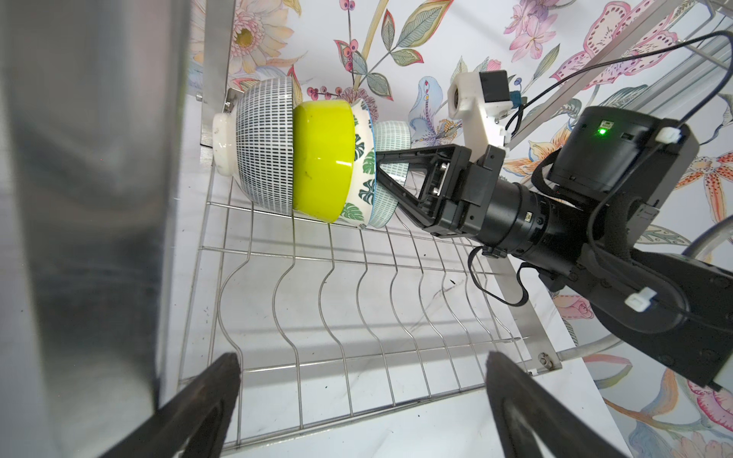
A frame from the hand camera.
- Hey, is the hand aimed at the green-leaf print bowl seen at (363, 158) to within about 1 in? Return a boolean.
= False
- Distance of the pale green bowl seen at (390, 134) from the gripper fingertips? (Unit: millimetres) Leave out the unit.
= 203
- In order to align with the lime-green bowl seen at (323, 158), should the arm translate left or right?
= left
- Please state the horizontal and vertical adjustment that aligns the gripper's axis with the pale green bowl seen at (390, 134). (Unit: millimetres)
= right by 30, then up by 48
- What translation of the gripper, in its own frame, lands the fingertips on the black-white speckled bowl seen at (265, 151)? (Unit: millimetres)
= left by 68, then up by 48, then forward by 127
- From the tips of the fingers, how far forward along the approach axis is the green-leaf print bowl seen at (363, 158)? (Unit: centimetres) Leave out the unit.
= 15.1
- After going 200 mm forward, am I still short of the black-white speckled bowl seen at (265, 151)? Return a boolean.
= False
